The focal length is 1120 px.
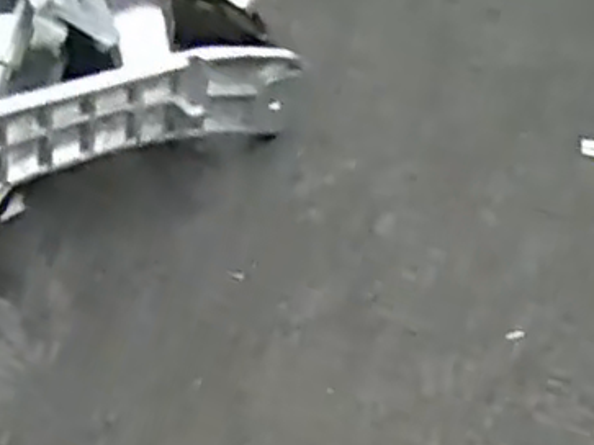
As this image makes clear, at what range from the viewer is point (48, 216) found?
1.189 feet

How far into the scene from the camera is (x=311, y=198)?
0.36 m

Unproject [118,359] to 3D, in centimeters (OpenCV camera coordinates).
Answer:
(-5.3, 4.1, 33.2)

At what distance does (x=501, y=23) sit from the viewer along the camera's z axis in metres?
0.41

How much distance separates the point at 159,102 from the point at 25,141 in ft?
0.15

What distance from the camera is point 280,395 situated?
1.061 feet

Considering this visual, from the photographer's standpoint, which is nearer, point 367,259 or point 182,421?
point 182,421

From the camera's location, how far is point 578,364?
0.33m

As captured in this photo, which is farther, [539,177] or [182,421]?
[539,177]

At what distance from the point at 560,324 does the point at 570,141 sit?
0.07 metres

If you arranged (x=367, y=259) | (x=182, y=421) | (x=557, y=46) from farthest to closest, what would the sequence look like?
(x=557, y=46), (x=367, y=259), (x=182, y=421)

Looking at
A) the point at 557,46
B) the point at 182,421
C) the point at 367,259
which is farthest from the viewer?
the point at 557,46

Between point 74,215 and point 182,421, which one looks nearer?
point 182,421

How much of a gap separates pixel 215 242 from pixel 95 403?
0.213 ft

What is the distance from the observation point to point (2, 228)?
0.36m

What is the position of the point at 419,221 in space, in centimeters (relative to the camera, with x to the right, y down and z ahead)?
(3.9, 0.0, 36.0)

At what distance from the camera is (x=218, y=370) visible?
1.071 ft

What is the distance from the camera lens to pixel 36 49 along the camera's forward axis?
354 mm

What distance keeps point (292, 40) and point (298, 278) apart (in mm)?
99

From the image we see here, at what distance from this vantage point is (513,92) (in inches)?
15.30

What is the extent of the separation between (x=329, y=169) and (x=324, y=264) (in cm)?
3.8

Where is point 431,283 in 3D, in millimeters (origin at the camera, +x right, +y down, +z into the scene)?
(42, 19, 346)

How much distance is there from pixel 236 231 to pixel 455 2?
0.416 ft
